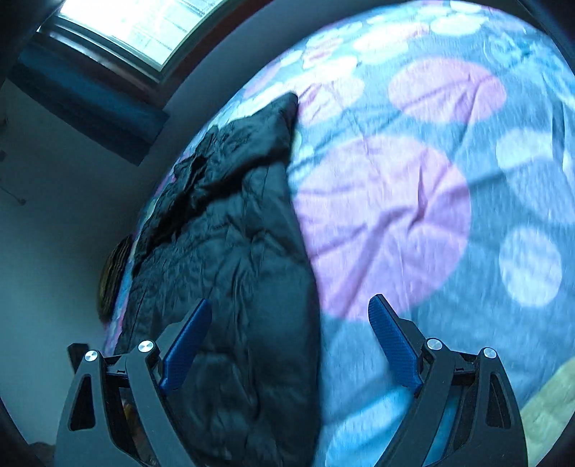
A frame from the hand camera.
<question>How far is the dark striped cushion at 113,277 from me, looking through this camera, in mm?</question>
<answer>It's about 759 millimetres away.</answer>
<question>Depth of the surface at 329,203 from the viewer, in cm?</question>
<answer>Roughly 17.1 centimetres.</answer>
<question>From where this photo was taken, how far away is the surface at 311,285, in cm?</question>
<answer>It's roughly 14.1 centimetres from the lens.</answer>
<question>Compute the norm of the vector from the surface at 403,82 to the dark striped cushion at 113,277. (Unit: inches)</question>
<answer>My estimate is 45.5 inches.</answer>
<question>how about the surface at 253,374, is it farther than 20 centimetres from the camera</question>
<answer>No</answer>
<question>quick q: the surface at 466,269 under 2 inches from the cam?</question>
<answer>No</answer>
